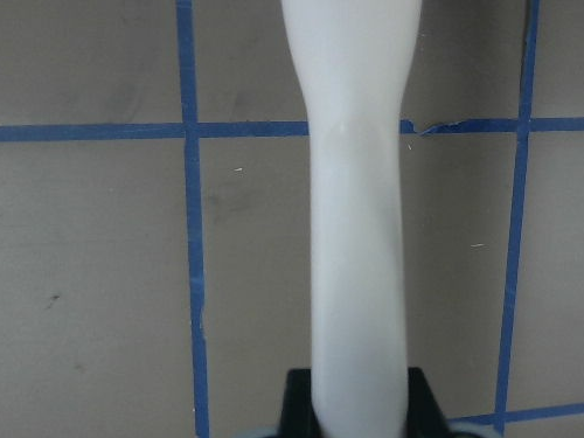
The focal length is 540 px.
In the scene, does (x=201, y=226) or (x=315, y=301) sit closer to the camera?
(x=315, y=301)

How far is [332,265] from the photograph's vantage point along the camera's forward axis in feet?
0.428

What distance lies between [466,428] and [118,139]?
350 millimetres

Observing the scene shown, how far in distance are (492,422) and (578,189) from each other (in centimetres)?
20.1

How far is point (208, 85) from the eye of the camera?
353mm

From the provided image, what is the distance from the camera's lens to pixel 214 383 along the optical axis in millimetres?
404

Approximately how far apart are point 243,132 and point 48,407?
0.238 meters

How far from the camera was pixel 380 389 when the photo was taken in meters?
0.126

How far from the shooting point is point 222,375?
403mm

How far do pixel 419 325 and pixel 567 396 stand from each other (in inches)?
5.99

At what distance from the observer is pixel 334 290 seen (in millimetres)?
130

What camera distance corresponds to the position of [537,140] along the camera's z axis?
38.9 cm

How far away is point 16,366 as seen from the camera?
38.3cm

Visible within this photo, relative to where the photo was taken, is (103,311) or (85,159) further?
(103,311)

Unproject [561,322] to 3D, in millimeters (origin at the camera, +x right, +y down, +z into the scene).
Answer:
(217, 84, 428)

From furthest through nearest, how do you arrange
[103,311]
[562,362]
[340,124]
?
1. [562,362]
2. [103,311]
3. [340,124]

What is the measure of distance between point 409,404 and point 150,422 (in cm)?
31.6

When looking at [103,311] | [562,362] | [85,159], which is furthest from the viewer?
[562,362]

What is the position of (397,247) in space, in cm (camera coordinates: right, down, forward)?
(2.6, 0.7, 13.2)

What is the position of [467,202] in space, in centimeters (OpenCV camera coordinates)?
(13.0, -1.2, 39.4)

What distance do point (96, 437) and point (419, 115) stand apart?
328 mm

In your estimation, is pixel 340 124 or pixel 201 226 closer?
pixel 340 124

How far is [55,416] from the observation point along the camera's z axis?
15.57 inches
